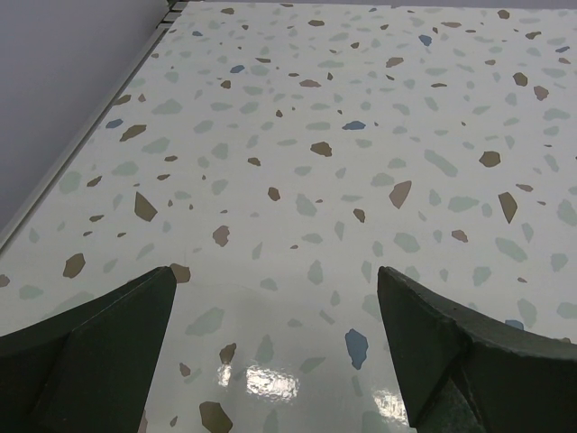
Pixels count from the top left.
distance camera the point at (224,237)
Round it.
25 centimetres

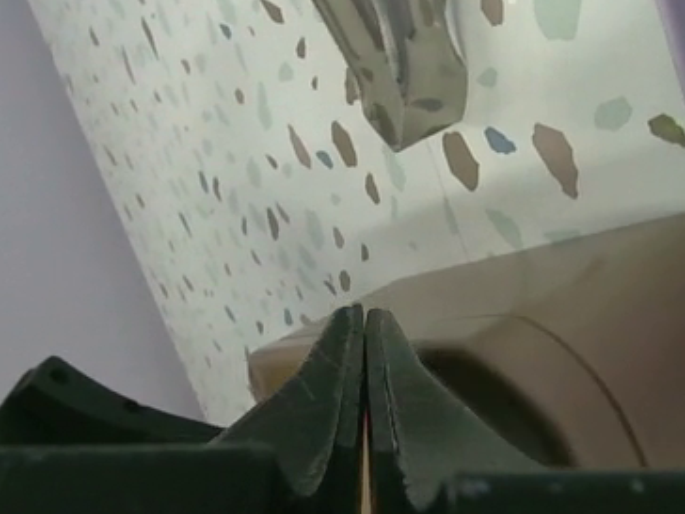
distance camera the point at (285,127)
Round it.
32 centimetres

